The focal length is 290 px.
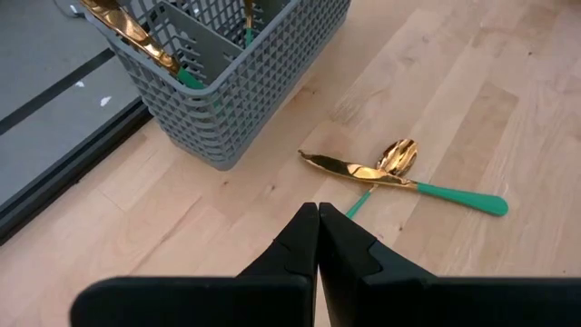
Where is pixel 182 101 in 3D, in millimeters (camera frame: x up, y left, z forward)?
(49, 82, 219)

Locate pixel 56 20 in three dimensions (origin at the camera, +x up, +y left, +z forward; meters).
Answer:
(0.781, 1.265, 1.559)

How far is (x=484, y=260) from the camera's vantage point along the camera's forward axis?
294 millimetres

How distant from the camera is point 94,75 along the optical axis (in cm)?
140.7

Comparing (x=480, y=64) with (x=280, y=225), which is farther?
(x=480, y=64)

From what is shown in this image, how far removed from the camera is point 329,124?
0.358 meters

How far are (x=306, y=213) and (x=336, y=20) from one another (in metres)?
0.377

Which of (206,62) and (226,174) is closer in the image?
(206,62)

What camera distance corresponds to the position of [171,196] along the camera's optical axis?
30.9 centimetres

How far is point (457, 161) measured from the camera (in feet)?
1.125

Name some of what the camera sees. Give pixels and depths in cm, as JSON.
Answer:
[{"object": "basket", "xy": [201, 111], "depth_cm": 23.1}]

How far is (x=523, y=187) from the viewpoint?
332 mm

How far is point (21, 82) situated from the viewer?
137.2cm

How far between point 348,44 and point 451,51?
0.152 meters

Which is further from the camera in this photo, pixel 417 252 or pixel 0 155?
pixel 0 155

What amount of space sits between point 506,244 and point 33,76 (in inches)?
74.39

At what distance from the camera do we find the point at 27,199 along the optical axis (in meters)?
0.283

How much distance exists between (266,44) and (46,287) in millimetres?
294
